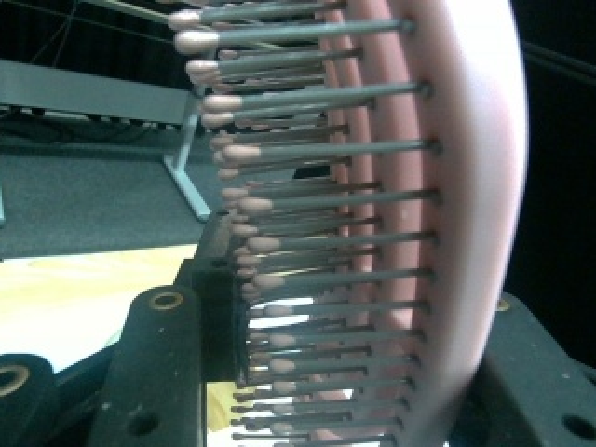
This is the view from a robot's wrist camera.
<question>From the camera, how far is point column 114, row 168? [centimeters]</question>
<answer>About 167.0 centimeters.</answer>
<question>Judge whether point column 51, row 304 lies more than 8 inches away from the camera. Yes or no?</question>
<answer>yes</answer>
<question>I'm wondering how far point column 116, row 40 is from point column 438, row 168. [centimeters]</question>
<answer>Around 175.7 centimeters.</answer>
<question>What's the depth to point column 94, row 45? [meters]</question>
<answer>It's about 1.463 meters away.</answer>
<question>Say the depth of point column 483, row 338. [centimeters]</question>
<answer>It's 6.3 centimeters away.</answer>
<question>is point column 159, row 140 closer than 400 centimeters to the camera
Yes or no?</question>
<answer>yes</answer>
